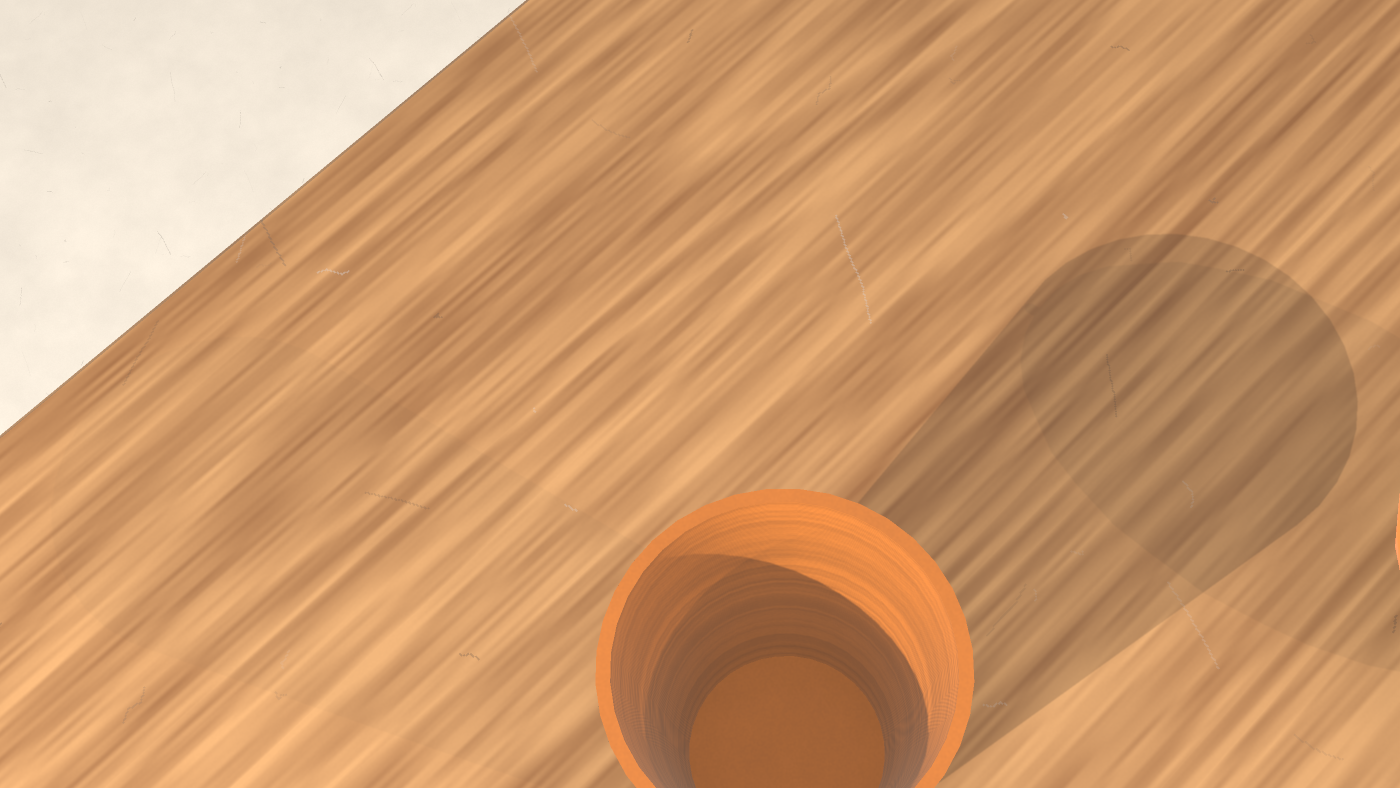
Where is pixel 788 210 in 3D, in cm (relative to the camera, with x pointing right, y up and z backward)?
(2.5, 5.1, -50.7)

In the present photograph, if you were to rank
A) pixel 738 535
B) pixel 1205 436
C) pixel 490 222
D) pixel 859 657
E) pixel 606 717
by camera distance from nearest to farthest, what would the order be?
1. pixel 606 717
2. pixel 738 535
3. pixel 859 657
4. pixel 1205 436
5. pixel 490 222

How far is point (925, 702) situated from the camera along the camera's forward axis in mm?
398

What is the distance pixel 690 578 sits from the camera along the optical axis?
0.399 meters

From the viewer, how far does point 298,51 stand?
4.243 feet

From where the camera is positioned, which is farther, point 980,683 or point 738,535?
point 980,683

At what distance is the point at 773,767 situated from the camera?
444 millimetres

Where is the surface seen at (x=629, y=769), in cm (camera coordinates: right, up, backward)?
(-1.4, -7.5, -36.3)

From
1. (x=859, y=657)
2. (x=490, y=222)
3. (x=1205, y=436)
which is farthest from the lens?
(x=490, y=222)

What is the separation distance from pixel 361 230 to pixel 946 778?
219 mm

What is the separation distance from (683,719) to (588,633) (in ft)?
0.127

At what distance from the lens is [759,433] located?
1.582 feet

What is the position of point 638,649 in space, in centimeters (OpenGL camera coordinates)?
(-1.3, -5.5, -39.3)

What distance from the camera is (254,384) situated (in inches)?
19.49

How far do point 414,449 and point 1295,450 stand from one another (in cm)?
23.0

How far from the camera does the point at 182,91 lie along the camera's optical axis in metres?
1.285

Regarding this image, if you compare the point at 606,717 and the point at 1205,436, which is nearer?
the point at 606,717

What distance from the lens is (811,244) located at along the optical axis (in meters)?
0.503

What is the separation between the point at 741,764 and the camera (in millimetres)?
444

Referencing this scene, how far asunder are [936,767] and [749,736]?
3.70 inches

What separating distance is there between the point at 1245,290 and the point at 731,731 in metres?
0.183

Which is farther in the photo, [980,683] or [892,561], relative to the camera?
[980,683]

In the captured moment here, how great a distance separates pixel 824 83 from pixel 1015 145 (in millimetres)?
57
